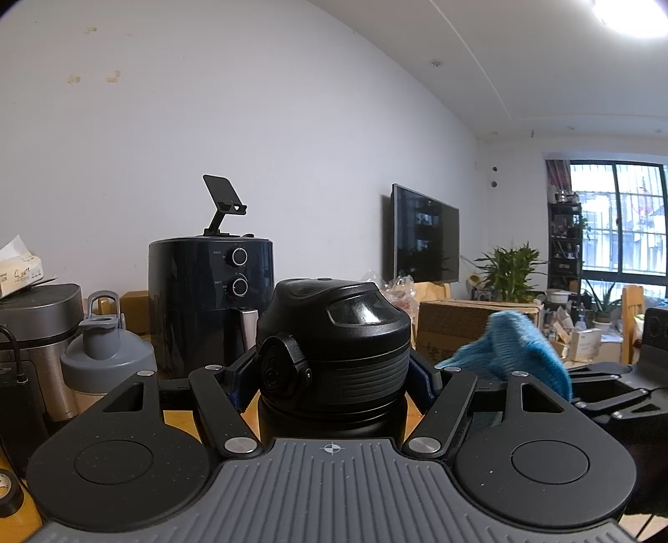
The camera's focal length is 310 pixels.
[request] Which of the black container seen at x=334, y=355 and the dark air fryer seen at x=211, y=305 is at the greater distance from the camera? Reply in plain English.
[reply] Farther: the dark air fryer
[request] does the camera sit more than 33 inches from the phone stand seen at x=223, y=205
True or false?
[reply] false
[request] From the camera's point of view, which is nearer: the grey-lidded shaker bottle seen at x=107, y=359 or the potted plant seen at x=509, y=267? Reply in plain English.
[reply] The grey-lidded shaker bottle.
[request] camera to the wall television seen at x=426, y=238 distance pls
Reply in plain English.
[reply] Its depth is about 73.5 inches.
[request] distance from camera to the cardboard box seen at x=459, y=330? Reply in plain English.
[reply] I'd estimate 21.3 inches.
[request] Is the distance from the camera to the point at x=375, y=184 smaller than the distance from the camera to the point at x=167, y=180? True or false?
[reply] false
